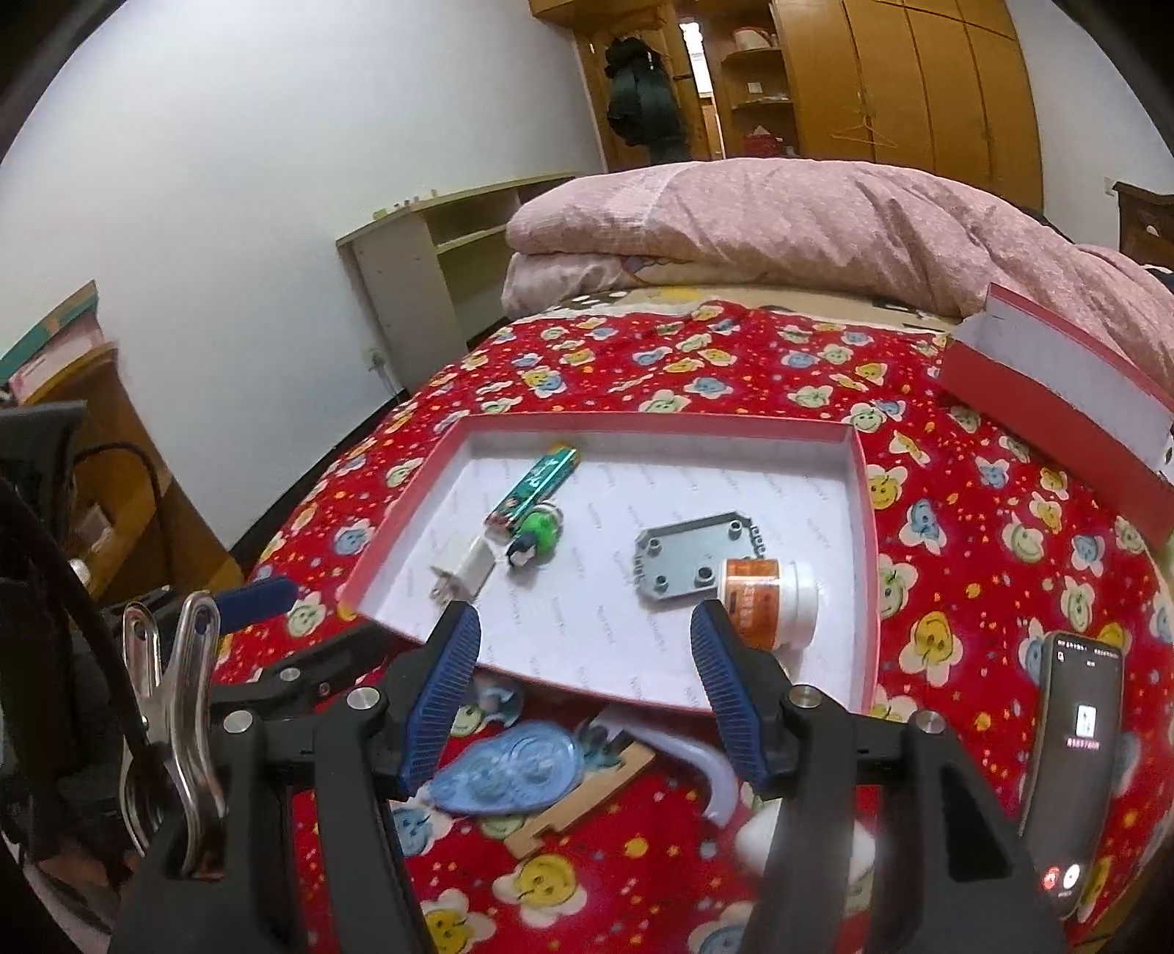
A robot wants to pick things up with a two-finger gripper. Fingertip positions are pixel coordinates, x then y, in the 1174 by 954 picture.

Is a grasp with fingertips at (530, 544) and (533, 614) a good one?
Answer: No

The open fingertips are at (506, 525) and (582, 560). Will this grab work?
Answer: Yes

